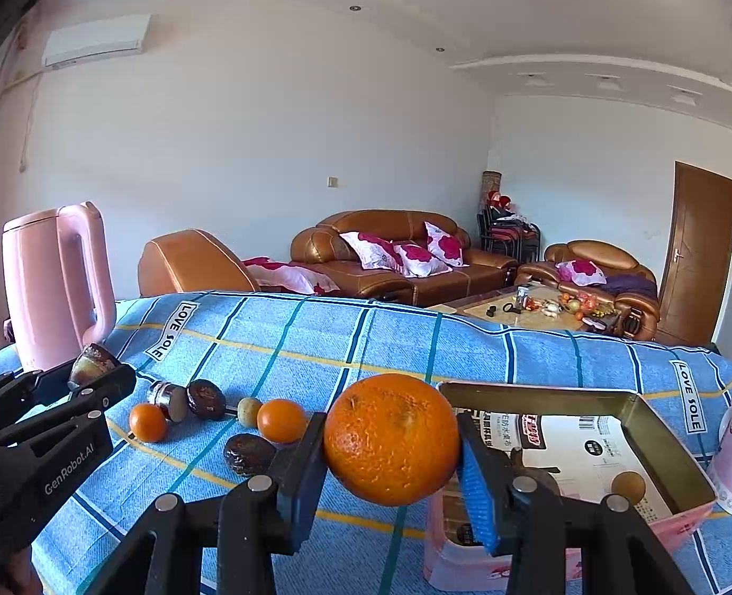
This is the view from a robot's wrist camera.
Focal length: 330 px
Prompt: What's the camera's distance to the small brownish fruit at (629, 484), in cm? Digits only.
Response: 14.2

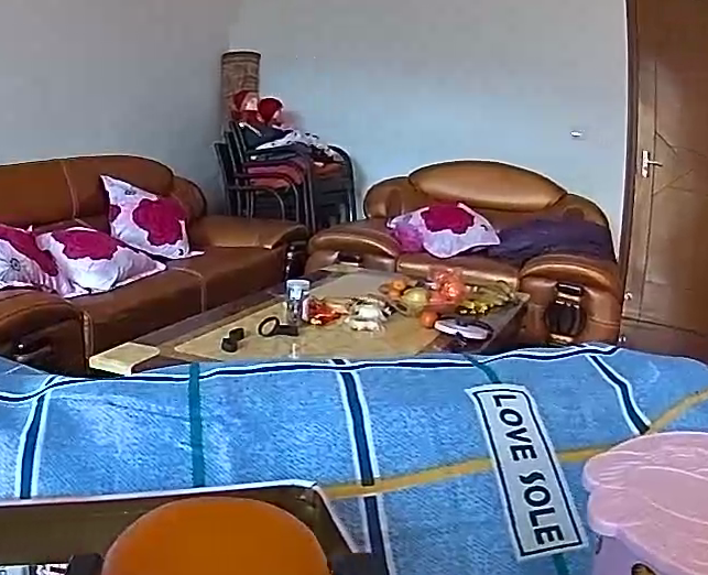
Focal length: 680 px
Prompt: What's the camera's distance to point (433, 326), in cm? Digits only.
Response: 180.5

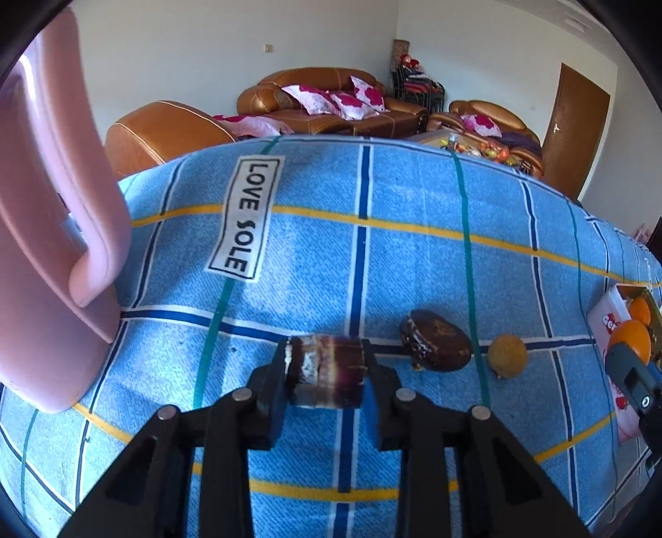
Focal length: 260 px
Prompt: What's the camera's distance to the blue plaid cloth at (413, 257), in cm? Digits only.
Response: 15.5

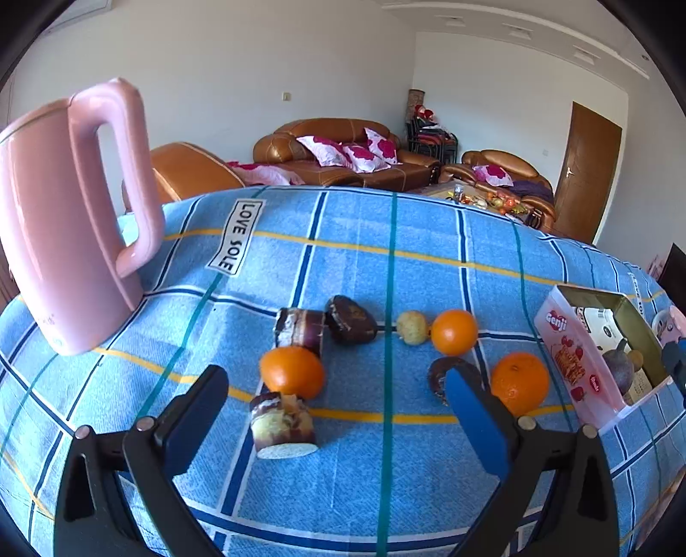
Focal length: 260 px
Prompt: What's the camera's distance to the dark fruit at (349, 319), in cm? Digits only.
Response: 17.8

